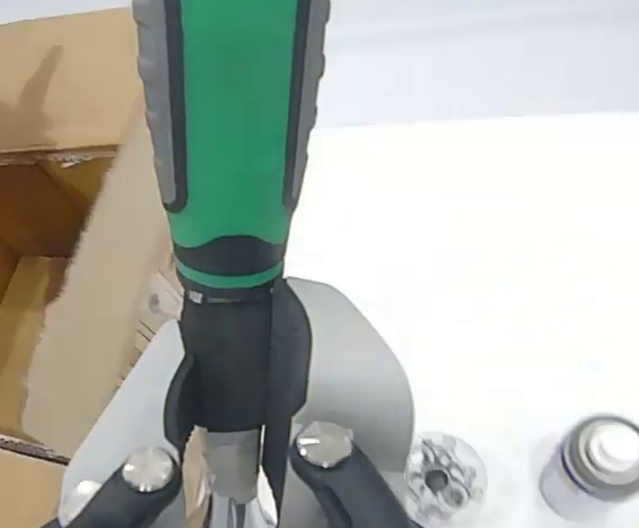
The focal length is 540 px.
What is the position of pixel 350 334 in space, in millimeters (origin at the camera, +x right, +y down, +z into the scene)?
(6, 15, 104)

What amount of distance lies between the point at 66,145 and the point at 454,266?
0.332 m

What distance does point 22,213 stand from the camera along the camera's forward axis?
1.694 feet

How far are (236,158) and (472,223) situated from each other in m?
0.418

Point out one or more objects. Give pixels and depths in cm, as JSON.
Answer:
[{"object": "green-handled ratchet", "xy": [230, 39], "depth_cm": 7.7}, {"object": "short grey can", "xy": [595, 468], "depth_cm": 28.6}]

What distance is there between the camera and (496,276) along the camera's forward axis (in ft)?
1.492

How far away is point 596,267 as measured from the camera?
1.443ft

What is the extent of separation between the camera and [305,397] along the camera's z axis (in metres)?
0.095

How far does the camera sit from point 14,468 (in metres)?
0.285

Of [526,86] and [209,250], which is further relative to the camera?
[526,86]

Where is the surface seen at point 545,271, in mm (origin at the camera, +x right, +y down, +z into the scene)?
(178, 11, 447)

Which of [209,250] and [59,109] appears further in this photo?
[59,109]

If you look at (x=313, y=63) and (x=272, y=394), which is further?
(x=272, y=394)

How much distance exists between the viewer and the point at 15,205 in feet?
1.652

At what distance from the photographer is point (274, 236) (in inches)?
3.91

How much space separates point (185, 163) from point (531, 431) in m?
0.376

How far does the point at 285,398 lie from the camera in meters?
0.107

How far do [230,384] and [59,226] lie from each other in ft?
1.599
